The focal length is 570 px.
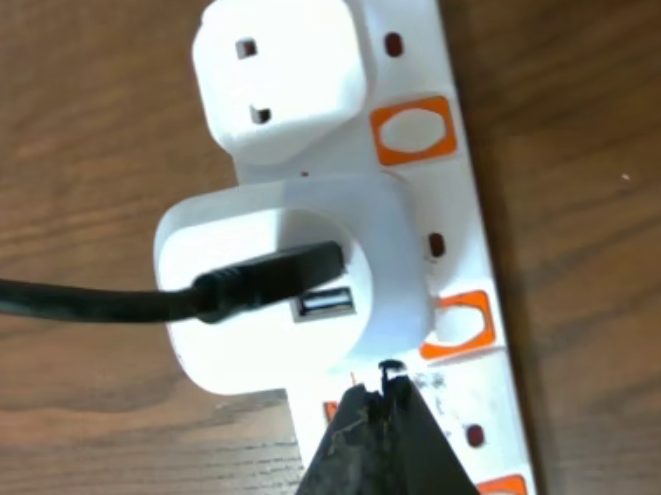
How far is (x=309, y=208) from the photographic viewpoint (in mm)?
125

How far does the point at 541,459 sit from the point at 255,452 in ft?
0.320

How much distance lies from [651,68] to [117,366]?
205 mm

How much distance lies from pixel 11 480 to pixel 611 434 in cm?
23.2

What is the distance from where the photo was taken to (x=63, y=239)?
0.216m

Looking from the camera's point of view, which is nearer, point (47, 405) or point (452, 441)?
point (452, 441)

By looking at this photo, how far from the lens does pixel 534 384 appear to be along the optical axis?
6.85 inches

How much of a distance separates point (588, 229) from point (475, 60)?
0.060 metres

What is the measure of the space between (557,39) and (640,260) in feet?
0.225

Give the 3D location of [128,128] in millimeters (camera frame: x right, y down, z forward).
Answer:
(-71, -42, 201)

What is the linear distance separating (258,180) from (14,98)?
11.5 cm

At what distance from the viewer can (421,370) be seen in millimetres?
157

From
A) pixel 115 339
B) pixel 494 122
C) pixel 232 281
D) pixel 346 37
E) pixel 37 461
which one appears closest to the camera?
pixel 232 281

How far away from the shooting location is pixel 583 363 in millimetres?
169

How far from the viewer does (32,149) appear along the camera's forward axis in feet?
0.702

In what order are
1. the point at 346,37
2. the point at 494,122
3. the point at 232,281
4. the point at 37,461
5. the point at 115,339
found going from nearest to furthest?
the point at 232,281 < the point at 346,37 < the point at 494,122 < the point at 115,339 < the point at 37,461

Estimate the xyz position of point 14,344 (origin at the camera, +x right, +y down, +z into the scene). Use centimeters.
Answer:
(-12.4, 3.8, 23.0)

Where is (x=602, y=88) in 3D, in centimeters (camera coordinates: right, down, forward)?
(7.8, -4.6, 15.5)

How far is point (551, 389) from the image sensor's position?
0.567ft

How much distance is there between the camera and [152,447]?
21.9cm

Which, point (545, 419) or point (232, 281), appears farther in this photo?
point (545, 419)

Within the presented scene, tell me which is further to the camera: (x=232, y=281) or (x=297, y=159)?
(x=297, y=159)

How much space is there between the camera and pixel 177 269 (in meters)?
0.136
